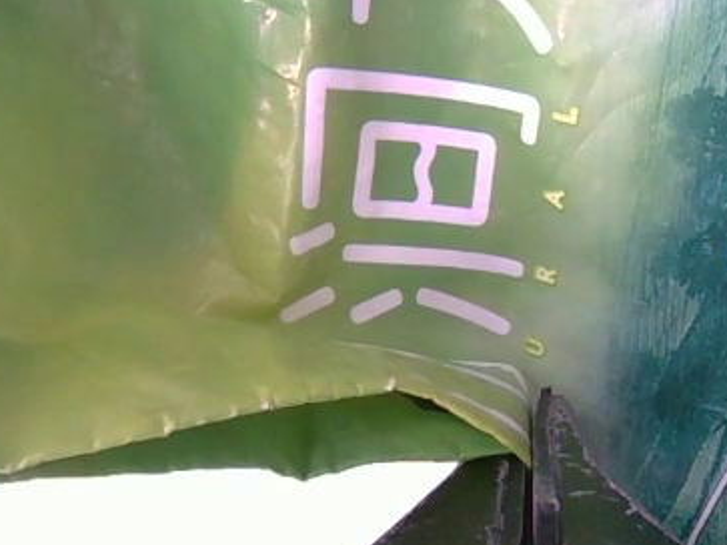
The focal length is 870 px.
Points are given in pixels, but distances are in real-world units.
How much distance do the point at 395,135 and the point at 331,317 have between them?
0.033 metres

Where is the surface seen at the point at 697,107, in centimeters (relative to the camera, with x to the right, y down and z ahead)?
(5.8, -2.9, 14.4)

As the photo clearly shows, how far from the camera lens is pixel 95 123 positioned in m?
0.164

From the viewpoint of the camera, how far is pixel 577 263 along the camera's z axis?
146 mm

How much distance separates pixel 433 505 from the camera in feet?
0.315

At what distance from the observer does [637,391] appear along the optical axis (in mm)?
138

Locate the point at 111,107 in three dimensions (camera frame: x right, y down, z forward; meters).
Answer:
(-0.043, -0.029, 0.165)

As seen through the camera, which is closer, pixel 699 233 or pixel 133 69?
pixel 699 233

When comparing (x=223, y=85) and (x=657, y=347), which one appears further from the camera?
(x=223, y=85)

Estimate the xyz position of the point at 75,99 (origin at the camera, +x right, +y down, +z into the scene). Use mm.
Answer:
(-49, -30, 165)

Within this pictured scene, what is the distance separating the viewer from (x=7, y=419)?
0.530ft

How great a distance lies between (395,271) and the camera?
0.151 meters

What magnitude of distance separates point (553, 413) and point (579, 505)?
3.6cm

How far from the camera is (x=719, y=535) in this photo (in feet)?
0.429

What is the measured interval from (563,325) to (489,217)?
0.074ft

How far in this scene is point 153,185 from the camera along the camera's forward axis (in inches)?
6.37

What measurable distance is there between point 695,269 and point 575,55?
44 millimetres

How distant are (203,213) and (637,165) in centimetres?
7.6

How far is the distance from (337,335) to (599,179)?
53 millimetres

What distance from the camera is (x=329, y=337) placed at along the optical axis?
0.498ft
